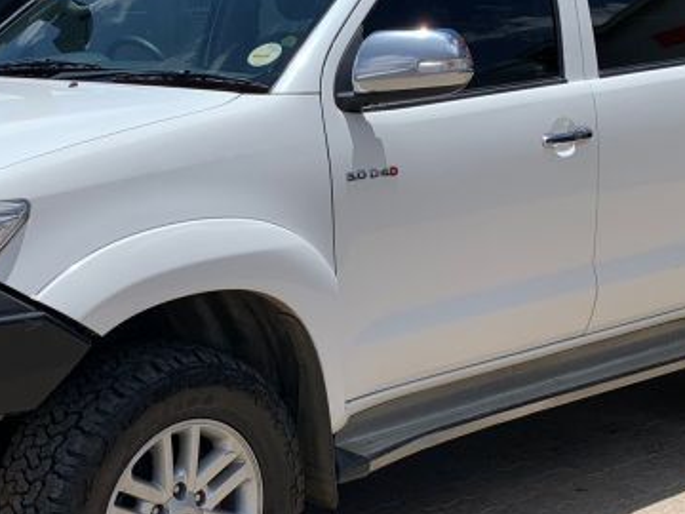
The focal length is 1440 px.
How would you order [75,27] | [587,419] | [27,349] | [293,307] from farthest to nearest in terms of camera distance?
[587,419]
[75,27]
[293,307]
[27,349]

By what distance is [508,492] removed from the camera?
201 inches

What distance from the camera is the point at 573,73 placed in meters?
4.62

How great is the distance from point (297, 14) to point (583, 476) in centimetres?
218

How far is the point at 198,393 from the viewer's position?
3489 millimetres

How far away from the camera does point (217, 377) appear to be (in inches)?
139

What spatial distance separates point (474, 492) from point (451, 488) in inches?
3.4

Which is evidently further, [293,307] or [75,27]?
[75,27]

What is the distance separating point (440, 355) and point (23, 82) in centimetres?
146

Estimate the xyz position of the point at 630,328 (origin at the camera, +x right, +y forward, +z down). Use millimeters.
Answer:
(977, 4992, 245)

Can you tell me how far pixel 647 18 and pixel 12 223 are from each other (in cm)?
266

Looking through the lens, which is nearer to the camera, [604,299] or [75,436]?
[75,436]

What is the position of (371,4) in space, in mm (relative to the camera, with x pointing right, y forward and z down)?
(79, 4052, -701)

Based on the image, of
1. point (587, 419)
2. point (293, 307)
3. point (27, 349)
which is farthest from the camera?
point (587, 419)

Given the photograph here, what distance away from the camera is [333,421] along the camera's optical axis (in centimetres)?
394

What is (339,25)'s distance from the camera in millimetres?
3956

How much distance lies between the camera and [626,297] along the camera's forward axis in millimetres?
4859

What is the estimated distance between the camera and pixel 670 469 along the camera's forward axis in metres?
5.42

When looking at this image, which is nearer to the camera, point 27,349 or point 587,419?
point 27,349

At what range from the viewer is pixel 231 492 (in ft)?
12.0

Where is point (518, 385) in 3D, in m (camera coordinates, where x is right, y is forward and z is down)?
(0.56, 4.62, 0.41)

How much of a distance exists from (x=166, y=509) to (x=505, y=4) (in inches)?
77.4

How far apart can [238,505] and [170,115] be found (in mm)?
1018
